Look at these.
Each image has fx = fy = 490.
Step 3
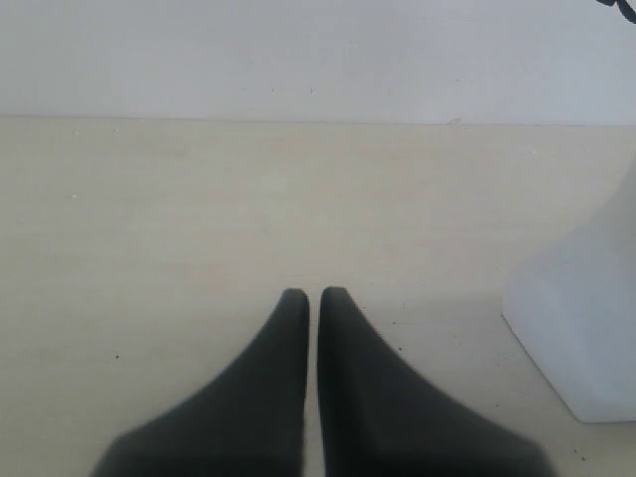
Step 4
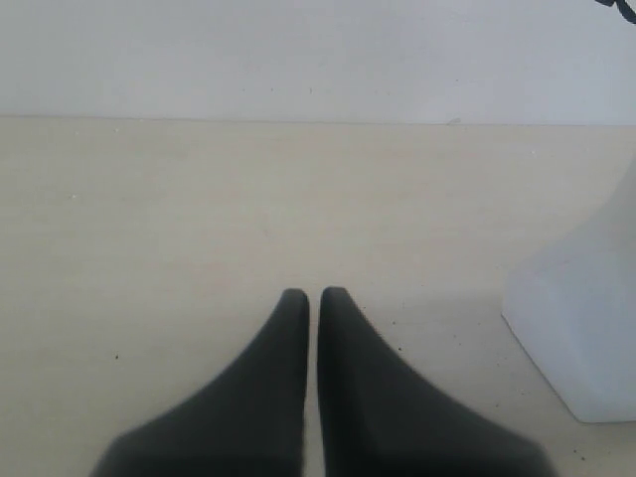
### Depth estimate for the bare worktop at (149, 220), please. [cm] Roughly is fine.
47

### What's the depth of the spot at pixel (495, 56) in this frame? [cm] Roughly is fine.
69

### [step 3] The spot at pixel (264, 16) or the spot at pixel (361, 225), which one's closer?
spot at pixel (361, 225)

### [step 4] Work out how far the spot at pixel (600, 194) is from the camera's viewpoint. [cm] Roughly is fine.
60

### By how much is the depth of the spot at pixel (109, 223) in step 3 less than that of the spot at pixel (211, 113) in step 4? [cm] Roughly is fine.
21

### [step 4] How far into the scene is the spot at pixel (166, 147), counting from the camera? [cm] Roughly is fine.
60

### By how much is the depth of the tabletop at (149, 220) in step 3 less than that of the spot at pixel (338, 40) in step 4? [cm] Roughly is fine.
17

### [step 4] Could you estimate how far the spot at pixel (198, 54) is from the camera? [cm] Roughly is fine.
62

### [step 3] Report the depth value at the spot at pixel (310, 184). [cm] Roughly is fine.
56

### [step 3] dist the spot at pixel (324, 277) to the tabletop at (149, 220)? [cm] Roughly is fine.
18

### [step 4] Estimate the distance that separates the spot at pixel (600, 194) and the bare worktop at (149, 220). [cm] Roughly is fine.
52

